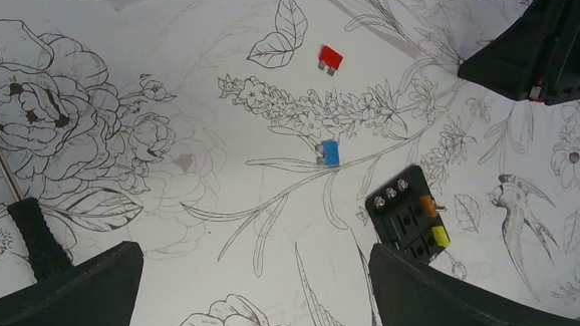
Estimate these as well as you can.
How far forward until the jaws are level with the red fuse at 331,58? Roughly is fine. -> Approx. 8 inches.
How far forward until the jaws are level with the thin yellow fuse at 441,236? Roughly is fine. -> Approx. 4 inches.
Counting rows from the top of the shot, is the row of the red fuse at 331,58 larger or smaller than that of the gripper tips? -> Smaller.
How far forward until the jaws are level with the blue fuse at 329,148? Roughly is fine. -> Approx. 6 inches.
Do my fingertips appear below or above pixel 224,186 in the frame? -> Below.
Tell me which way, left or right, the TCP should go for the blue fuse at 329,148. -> Right.
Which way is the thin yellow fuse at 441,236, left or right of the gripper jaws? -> Right.
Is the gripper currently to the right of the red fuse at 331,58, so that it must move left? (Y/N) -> N.
